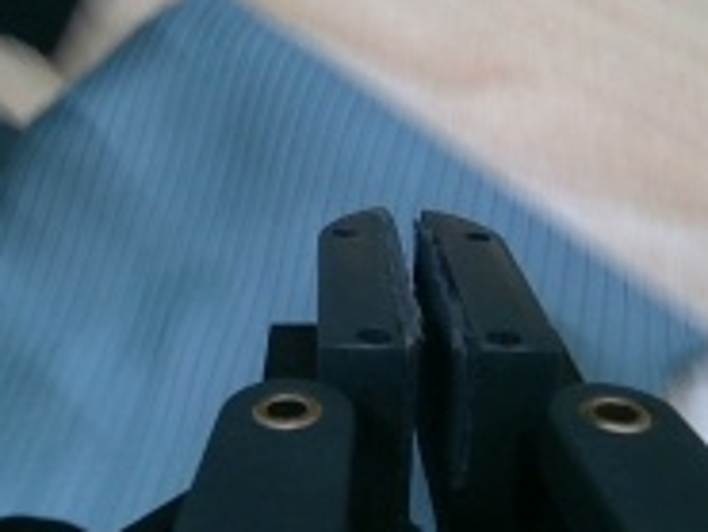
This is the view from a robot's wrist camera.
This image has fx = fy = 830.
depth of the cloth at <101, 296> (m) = 0.149
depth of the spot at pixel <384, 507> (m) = 0.077
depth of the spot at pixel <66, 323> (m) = 0.147
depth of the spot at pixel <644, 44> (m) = 0.171
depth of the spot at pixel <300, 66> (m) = 0.172
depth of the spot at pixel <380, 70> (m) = 0.175
